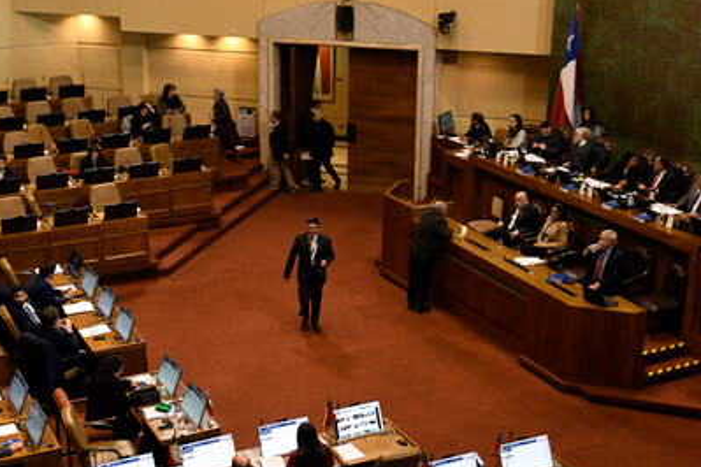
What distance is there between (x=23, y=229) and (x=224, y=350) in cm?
310

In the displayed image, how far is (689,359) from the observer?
11.5 metres

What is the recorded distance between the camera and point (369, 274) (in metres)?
14.4

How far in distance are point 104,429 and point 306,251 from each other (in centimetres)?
351

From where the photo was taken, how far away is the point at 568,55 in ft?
53.8

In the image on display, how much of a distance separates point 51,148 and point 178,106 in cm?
247

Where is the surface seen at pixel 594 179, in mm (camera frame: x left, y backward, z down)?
(-2960, -14042, -651)

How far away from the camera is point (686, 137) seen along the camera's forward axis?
15.5 metres

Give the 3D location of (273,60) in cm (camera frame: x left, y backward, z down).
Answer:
(124, -1839, -278)

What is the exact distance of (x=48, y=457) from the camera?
28.2 ft

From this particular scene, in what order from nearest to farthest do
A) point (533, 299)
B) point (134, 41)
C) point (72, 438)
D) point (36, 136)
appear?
point (72, 438)
point (533, 299)
point (36, 136)
point (134, 41)

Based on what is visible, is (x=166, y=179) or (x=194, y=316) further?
(x=166, y=179)

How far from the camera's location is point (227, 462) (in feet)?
27.5

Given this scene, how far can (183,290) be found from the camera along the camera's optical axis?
13838mm

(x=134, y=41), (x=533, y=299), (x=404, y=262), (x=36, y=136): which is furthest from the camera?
(x=134, y=41)

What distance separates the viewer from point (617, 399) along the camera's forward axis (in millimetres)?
10950

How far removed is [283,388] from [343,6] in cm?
830

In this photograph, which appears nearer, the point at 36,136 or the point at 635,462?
the point at 635,462

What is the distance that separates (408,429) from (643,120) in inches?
298

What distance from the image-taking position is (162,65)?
2005cm

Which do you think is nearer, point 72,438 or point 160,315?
point 72,438

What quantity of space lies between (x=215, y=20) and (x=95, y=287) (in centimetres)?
808

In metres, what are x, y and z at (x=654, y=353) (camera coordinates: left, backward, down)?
(-2.97, -11.33, 1.18)
